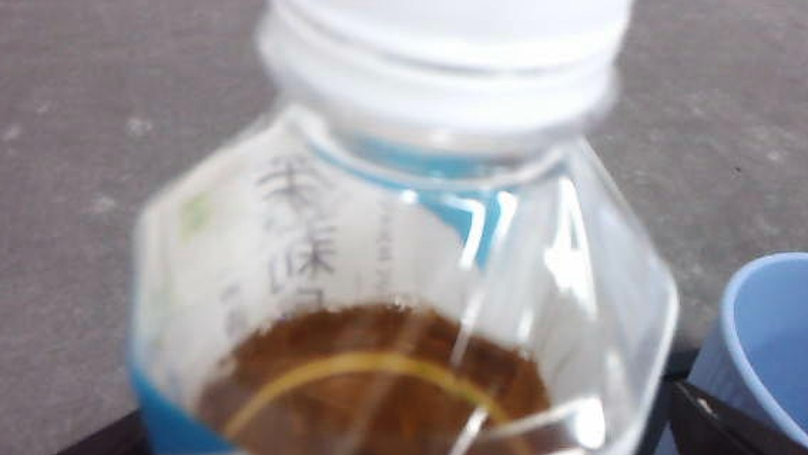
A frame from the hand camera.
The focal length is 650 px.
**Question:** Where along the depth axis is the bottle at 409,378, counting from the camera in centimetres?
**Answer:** 17.3

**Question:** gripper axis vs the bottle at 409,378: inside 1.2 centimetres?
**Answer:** no

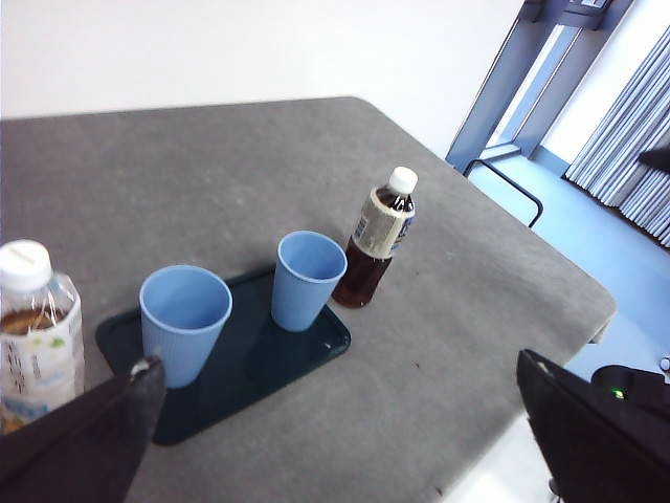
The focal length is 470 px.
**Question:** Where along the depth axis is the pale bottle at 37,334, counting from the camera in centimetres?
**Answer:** 31.6

